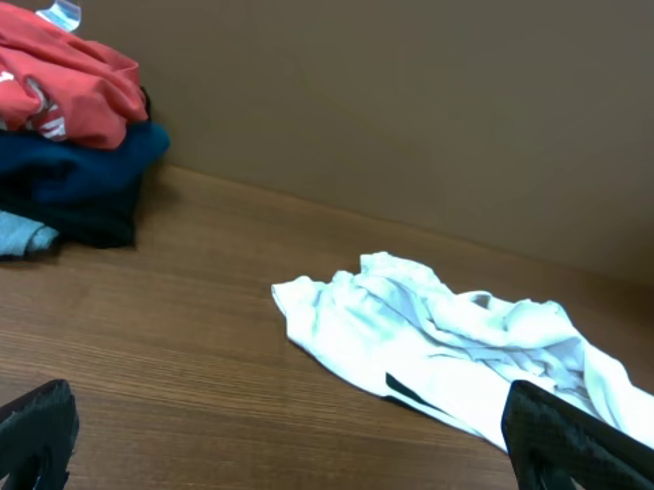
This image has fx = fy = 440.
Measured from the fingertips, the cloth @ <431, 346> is 34.3cm away.
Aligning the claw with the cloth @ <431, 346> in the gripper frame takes 12.6cm right and 19.1cm down.
